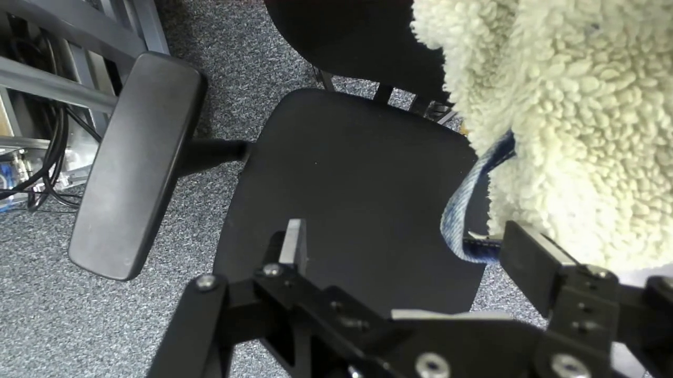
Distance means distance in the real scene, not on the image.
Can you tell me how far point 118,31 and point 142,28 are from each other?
0.405 ft

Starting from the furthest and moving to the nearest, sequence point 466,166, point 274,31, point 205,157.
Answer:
point 274,31
point 466,166
point 205,157

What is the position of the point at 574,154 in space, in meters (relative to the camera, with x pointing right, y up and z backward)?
(0.096, 0.014, -0.141)

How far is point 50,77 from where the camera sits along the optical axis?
0.542 meters

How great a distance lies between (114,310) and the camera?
113.9 centimetres

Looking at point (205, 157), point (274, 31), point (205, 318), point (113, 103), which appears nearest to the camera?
point (205, 318)

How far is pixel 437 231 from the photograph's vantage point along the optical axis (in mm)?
627

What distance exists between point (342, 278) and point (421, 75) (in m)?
0.359

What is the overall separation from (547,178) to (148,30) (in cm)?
115.0

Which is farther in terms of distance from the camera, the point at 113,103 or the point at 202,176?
the point at 202,176

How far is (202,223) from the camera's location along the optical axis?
1115 millimetres

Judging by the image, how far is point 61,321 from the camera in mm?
1147

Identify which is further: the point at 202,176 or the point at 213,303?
the point at 202,176

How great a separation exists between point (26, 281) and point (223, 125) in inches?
31.67

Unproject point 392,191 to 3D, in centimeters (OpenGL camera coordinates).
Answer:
(10.7, -0.6, -62.5)

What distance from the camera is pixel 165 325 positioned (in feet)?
3.728

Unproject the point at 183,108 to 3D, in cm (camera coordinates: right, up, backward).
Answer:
(-15.0, 8.2, -36.7)

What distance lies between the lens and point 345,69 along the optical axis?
51.5 cm

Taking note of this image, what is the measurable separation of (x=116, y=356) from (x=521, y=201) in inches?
53.59

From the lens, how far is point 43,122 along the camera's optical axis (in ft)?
2.495

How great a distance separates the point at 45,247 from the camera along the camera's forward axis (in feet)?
3.726

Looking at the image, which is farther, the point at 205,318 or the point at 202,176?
the point at 202,176

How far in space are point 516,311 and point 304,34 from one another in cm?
105.8
